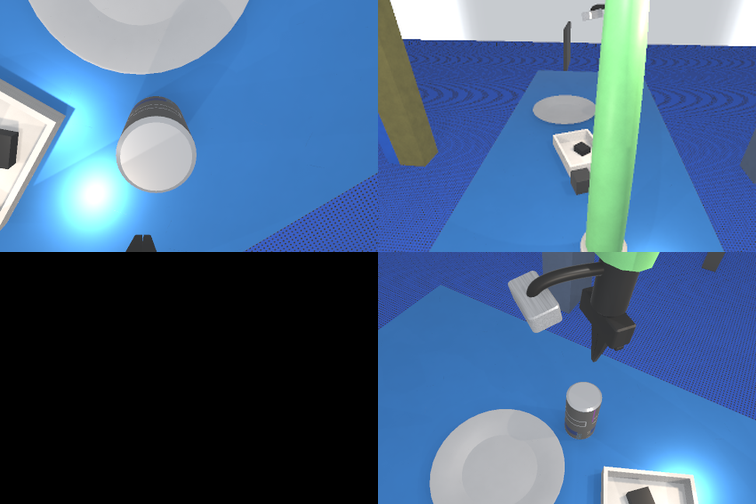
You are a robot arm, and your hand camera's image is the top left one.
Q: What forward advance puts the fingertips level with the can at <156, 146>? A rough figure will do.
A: 10 centimetres
